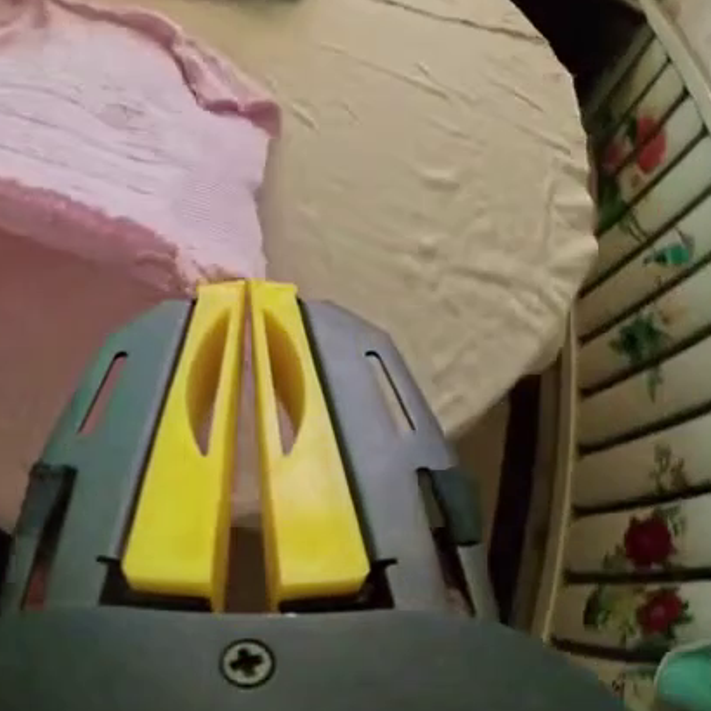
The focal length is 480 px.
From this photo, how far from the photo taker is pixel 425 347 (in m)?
0.414

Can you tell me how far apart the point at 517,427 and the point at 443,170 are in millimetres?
880

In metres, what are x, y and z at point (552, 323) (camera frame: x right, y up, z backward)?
(0.197, 0.028, -0.473)

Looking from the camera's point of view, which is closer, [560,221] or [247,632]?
[247,632]

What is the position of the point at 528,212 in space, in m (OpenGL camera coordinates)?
(0.198, 0.152, -0.520)

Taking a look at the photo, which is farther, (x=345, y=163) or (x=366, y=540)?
(x=345, y=163)

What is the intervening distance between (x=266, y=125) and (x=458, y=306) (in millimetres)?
258

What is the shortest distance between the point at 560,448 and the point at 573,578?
0.282 metres

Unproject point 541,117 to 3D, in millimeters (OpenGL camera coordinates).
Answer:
(273, 315, -608)

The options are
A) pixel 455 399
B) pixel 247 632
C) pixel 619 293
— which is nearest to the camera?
pixel 247 632

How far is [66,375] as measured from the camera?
0.308 meters

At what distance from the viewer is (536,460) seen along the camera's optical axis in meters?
1.163

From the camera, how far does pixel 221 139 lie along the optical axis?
0.413 m

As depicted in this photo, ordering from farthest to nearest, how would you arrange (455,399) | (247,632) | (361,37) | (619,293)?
(619,293), (361,37), (455,399), (247,632)

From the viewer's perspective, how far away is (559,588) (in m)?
0.877

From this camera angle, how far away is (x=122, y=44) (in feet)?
1.405

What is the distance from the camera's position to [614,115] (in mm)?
1088

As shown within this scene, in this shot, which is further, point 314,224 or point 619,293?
point 619,293

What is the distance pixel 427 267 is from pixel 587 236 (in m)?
0.234

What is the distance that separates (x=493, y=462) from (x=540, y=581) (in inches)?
12.54

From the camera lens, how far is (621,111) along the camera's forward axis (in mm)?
1060

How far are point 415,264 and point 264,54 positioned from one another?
0.315 m

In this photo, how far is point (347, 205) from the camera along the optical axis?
443mm
